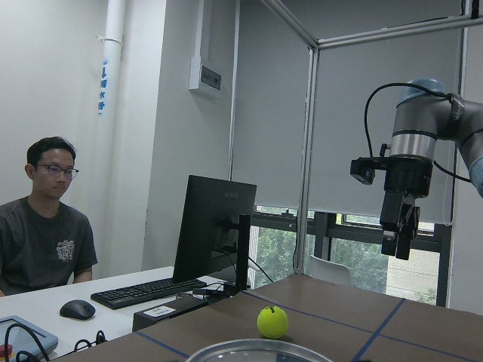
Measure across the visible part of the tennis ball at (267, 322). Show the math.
True size ≈ 6.6 cm
Edge pixels: (256, 322), (287, 322)
Size in the image = 287 − 256 = 31 px
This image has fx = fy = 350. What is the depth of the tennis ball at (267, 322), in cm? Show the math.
Distance from the camera = focal length × true size ÷ size in the image = 350 × 6.6 ÷ 31 = 74.5 cm
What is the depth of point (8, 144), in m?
2.138
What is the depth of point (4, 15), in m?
2.087
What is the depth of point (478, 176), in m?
0.586
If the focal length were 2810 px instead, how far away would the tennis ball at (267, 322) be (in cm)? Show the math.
Distance from the camera = focal length × true size ÷ size in the image = 2810 × 6.6 ÷ 31 = 598.3 cm
